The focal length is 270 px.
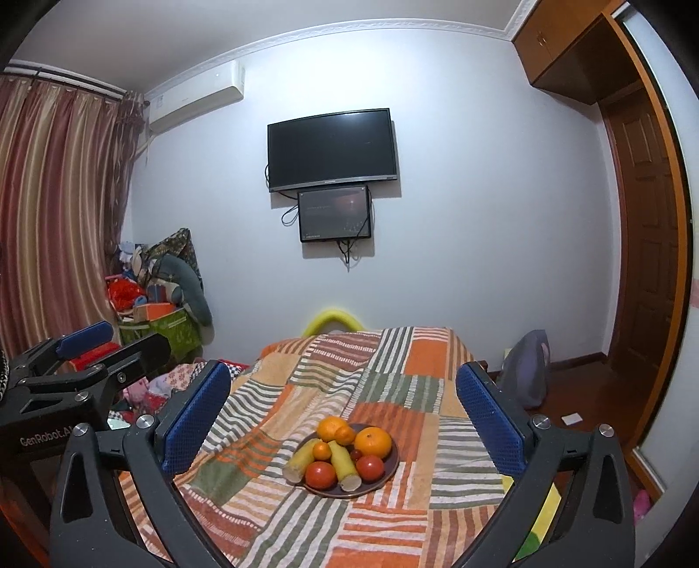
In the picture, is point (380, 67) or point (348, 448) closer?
point (348, 448)

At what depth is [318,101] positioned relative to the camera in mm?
1382

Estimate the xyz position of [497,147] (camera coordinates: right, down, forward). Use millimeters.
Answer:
(947, -865, 1273)

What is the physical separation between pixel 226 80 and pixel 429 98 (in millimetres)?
1331

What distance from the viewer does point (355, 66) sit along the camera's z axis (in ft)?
4.251

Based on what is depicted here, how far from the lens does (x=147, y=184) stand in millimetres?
1657

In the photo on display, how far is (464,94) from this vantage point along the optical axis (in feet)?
4.043

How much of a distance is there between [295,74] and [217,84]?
21.45 inches

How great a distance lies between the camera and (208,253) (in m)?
1.672

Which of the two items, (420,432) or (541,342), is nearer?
(420,432)

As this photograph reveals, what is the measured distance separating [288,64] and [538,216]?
6.328ft

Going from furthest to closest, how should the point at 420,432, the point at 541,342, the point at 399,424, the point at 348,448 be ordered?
1. the point at 541,342
2. the point at 399,424
3. the point at 420,432
4. the point at 348,448

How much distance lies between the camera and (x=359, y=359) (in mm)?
779

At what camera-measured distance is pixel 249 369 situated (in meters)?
0.763

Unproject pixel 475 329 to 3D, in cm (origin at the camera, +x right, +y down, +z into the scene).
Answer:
(82.3, 24.4, 151.0)

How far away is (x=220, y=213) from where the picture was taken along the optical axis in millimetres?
1606

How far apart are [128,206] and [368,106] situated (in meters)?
2.050

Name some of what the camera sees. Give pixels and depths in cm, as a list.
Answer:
- television [331, 148]: 136.8 cm
- plate [390, 463]: 39.8 cm
